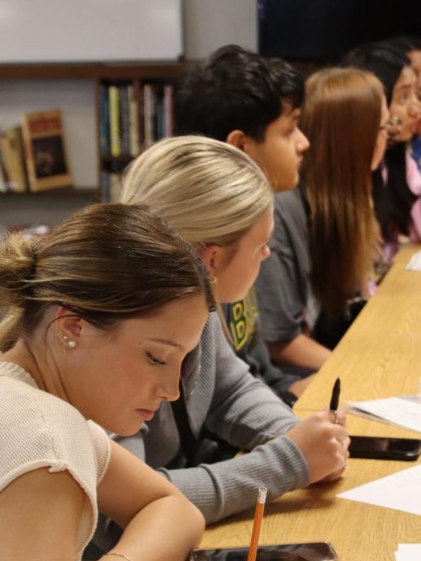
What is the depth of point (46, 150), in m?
5.352
